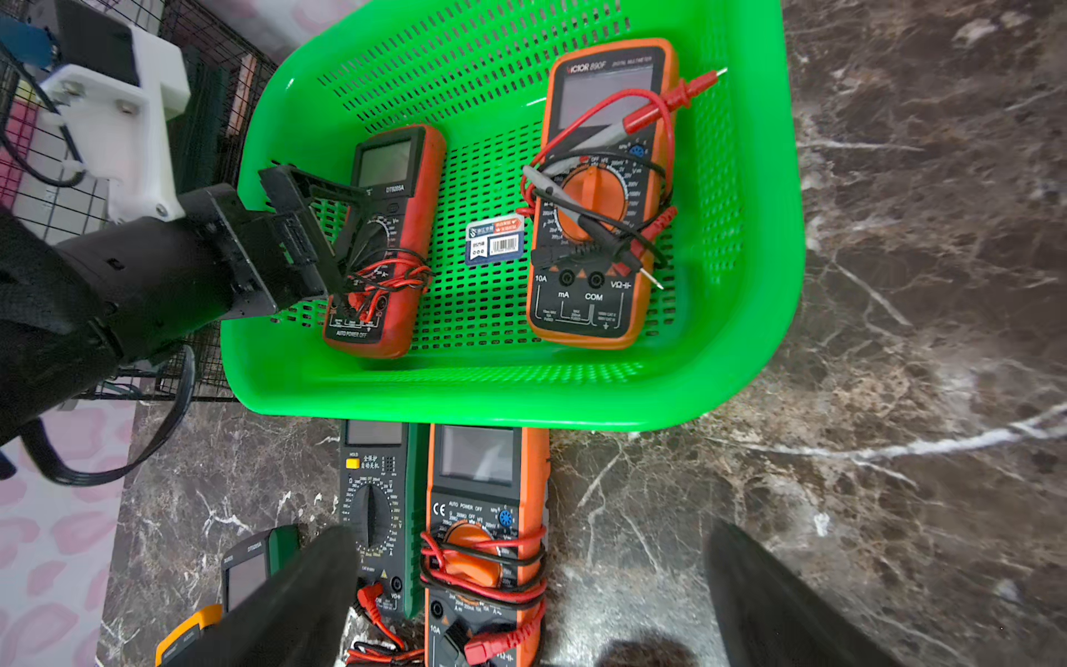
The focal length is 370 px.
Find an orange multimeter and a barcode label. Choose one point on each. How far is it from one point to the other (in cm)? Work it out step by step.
Orange multimeter: pixel (383, 239), depth ≈ 30.5 cm
Barcode label: pixel (505, 244), depth ≈ 29.8 cm
Offset across the image ≈ 10.0 cm
Depth offset = 30.5 − 29.8 = 0.7 cm
Distance = √(offset across the image² + depth offset²) = √(10.0² + 0.7²) = 10.0 cm
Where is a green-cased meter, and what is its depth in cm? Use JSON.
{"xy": [383, 450], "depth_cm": 29.9}
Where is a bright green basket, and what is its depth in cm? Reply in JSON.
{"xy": [450, 65], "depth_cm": 29.2}
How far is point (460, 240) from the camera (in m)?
0.318
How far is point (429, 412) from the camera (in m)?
0.196
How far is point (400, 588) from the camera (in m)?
0.278
